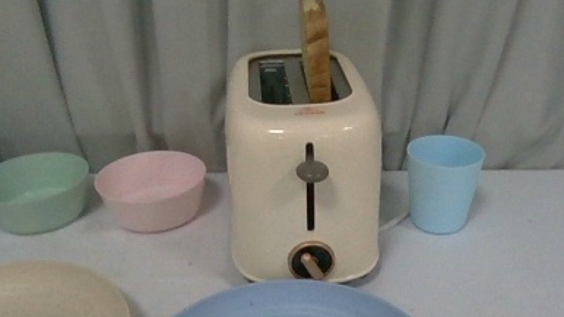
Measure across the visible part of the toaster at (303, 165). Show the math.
Actual size ≈ 12.6 cm
Edges: (228, 165), (380, 165)
Size in the image = 380 − 228 = 152 px
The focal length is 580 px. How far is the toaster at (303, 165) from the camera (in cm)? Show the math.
Depth = focal length × actual size ÷ size in the image = 580 × 12.6 ÷ 152 = 48.1 cm
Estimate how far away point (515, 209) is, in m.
0.644
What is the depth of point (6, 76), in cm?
64.7
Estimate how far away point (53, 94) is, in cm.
66.4
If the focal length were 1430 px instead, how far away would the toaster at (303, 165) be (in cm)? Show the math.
Depth = focal length × actual size ÷ size in the image = 1430 × 12.6 ÷ 152 = 118.5 cm
